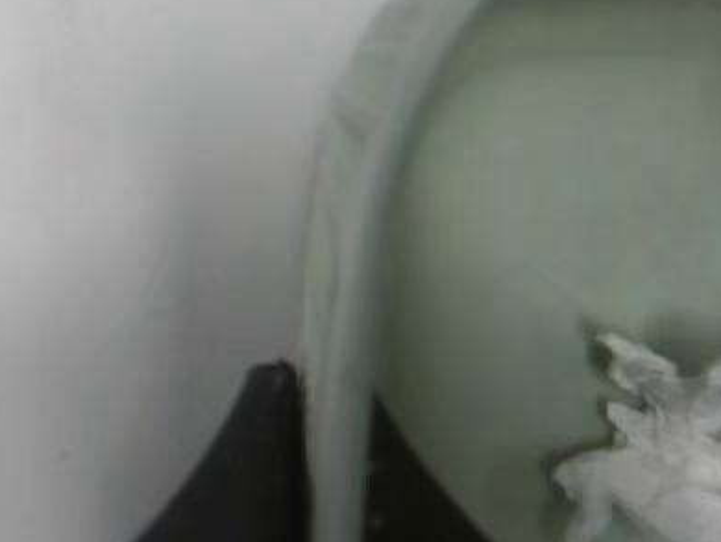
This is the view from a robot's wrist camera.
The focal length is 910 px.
### I want to know how far the spot at pixel (459, 418) is from the camera.
0.188 meters

### Tell me the distance from the camera to the spot at pixel (152, 319).
0.198 meters

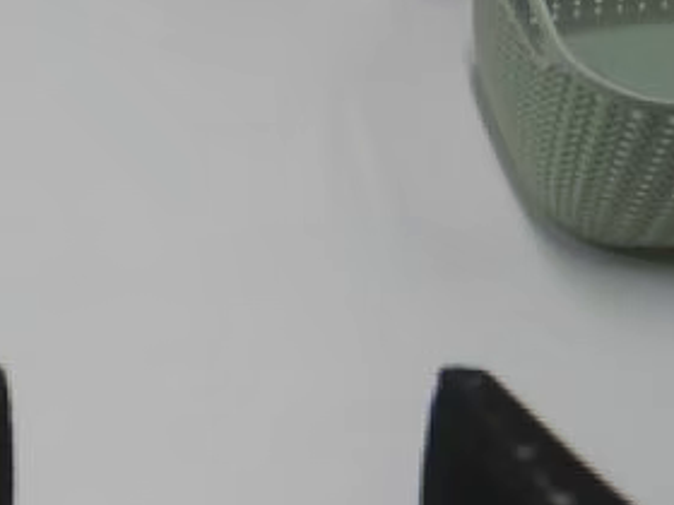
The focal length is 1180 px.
### I want to know how far the spot at pixel (114, 342) is from the camera.
0.399 meters

### Tell me the distance from the camera to the spot at pixel (186, 400).
0.389 meters

